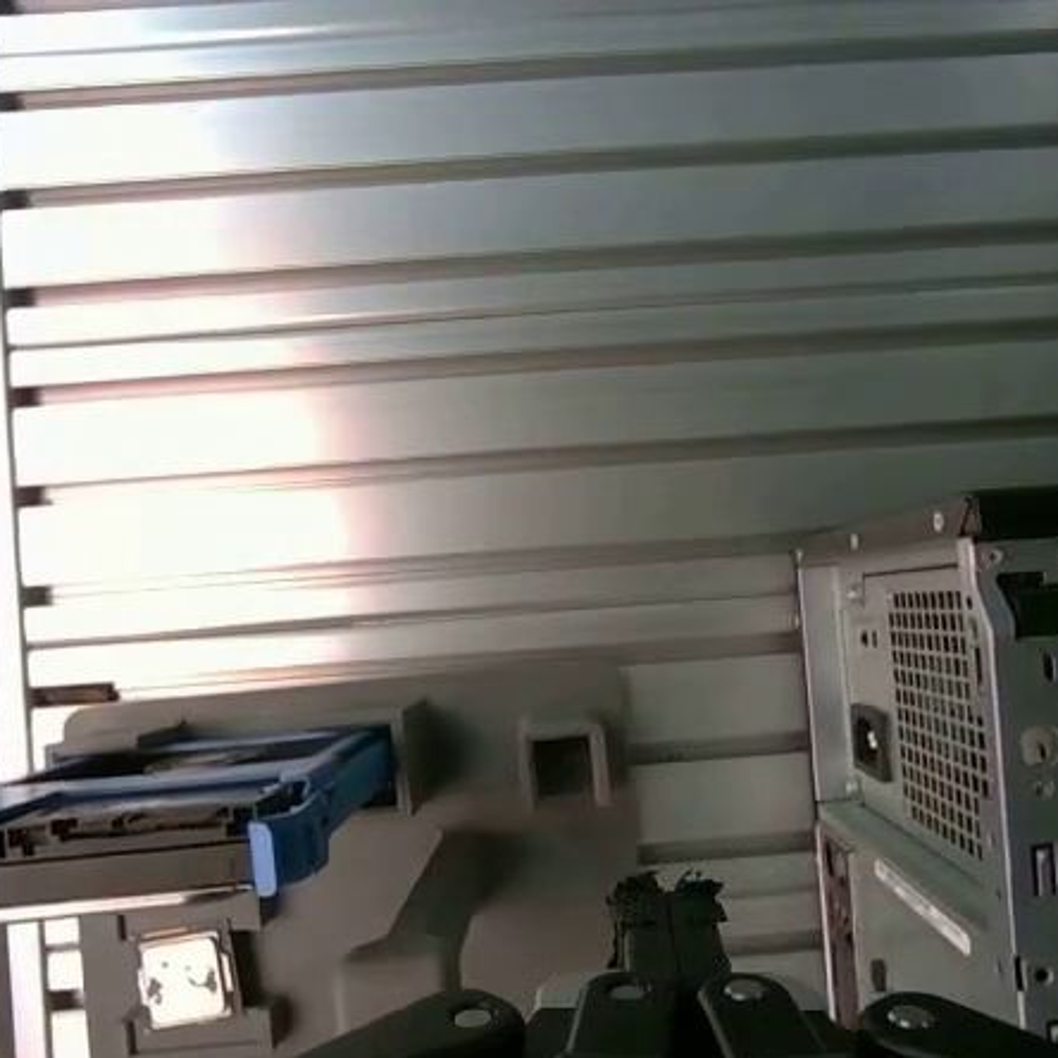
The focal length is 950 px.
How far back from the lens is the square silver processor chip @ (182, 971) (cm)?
About 34.7 cm.
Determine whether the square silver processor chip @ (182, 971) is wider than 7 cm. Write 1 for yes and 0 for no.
0
